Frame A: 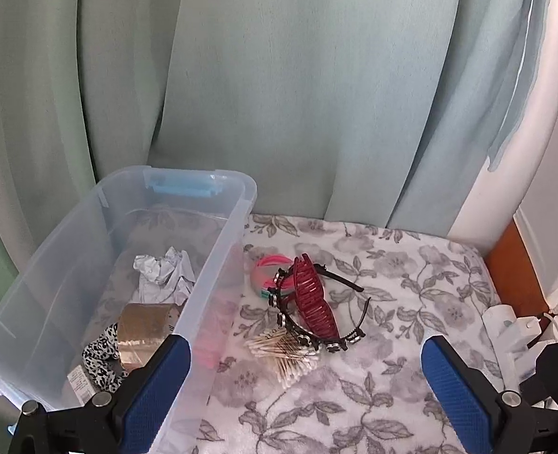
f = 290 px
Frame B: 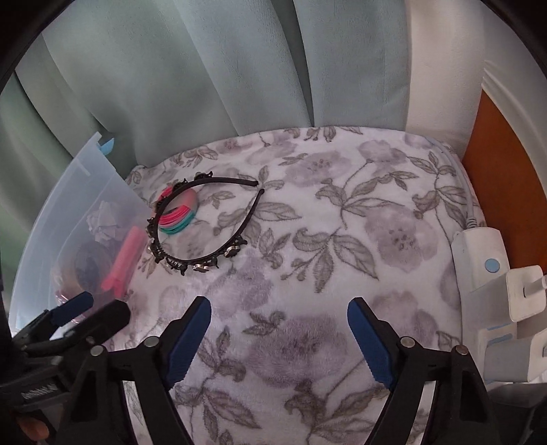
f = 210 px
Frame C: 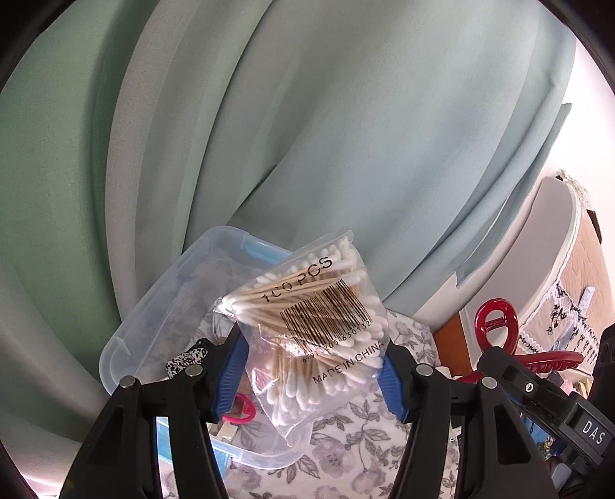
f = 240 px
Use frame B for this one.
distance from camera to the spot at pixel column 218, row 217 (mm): 230
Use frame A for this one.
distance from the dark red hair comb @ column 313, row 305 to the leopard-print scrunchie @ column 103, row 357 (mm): 266
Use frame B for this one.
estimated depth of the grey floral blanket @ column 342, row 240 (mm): 173
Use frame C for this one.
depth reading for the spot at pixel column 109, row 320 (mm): 338
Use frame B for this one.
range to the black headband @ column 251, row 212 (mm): 214
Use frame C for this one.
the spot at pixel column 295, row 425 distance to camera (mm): 94
